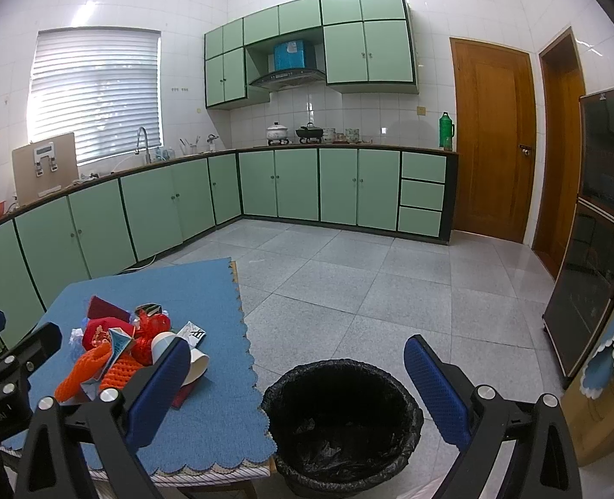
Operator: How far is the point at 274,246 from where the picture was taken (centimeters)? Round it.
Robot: 212
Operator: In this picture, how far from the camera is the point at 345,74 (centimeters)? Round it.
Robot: 194
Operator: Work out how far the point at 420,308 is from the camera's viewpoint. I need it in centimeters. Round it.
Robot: 128
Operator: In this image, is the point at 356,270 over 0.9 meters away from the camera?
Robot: yes
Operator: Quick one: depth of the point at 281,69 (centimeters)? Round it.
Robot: 213
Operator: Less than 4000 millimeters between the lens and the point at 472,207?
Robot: yes
